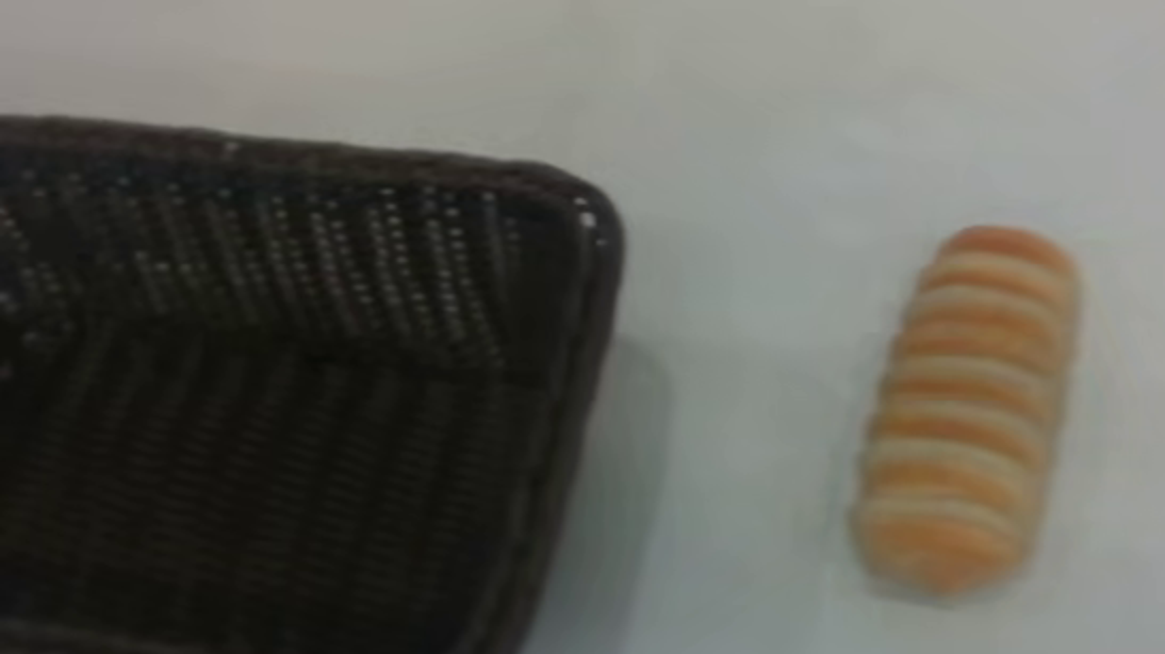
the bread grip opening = 6.3 centimeters
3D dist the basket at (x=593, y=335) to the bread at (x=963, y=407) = 13.1 centimeters
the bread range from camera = 44.0 centimeters
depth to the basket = 40.0 centimeters
